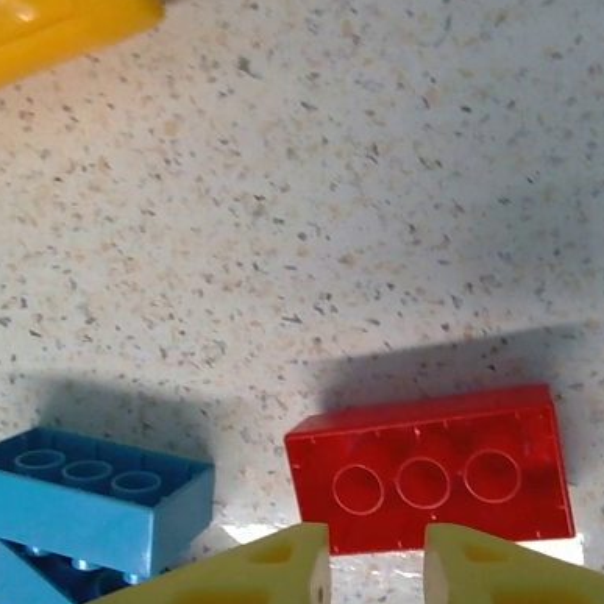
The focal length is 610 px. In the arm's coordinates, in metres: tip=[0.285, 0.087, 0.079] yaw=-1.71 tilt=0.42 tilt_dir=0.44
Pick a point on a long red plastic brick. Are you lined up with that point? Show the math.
Long red plastic brick: at (475, 459)
Going straight down, the gripper lands at: (427, 449)
Error right in the image: about 0.010 m
Error up in the image: about -0.003 m
Image right, in the arm's axes = (cos(yaw), sin(yaw)) = (cos(-1.71), sin(-1.71)) = (-0.139, -0.990)
Image up, in the arm's axes = (-sin(yaw), cos(yaw)) = (0.990, -0.139)
Move = error right * image right + error up * image up = 0.010 * (-0.139, -0.990) + (-0.003) * (0.990, -0.139) = (-0.004, -0.009) m
New position = tip + move = (0.285, 0.087) + (-0.004, -0.009) = (0.281, 0.078) m
Length of the move = sqrt((-0.004)^2 + (-0.009)^2) = 0.010 m
Lined up (within 0.02 m)? 0.010 < 0.02, so yes
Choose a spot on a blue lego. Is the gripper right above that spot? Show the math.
Blue lego: at (100, 503)
Going straight down, the gripper lands at: (427, 449)
Error right in the image: about -0.082 m
Error up in the image: about -0.018 m
Image right, in the arm's axes = (cos(yaw), sin(yaw)) = (cos(-1.71), sin(-1.71)) = (-0.139, -0.990)
Image up, in the arm's axes = (-sin(yaw), cos(yaw)) = (0.990, -0.139)
Move = error right * image right + error up * image up = -0.082 * (-0.139, -0.990) + (-0.018) * (0.990, -0.139) = (-0.006, 0.084) m
New position = tip + move = (0.285, 0.087) + (-0.006, 0.084) = (0.279, 0.171) m
Length of the move = sqrt((-0.006)^2 + 0.084^2) = 0.084 m
Lined up (within 0.02 m)? 0.084 >= 0.02, so no
